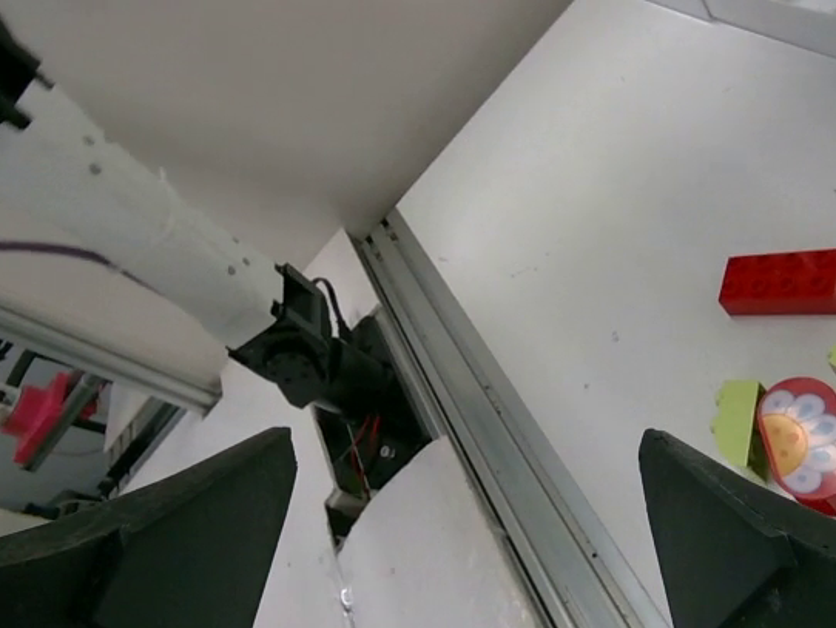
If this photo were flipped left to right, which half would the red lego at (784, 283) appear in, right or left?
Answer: left
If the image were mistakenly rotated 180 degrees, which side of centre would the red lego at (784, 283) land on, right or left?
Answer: left
